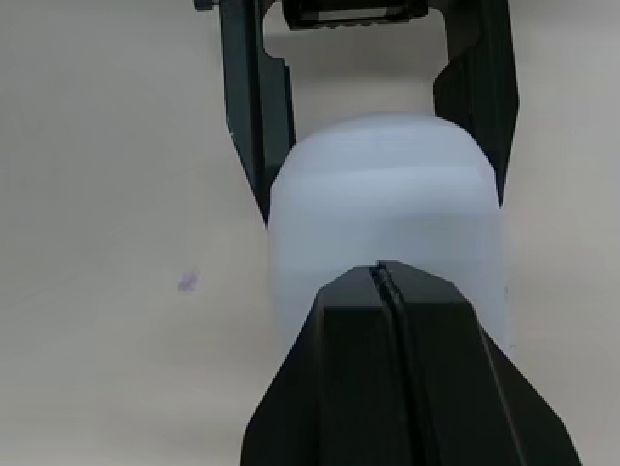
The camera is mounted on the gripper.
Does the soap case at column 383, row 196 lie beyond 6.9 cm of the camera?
yes
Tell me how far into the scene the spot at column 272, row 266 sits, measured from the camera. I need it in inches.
That's 5 in.
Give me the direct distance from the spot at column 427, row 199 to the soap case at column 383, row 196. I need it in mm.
Somewhere around 8 mm.
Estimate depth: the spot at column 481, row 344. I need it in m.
Somewhere near 0.07 m.
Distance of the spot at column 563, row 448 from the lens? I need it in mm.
It's roughly 63 mm from the lens.
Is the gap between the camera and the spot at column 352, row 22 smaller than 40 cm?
yes
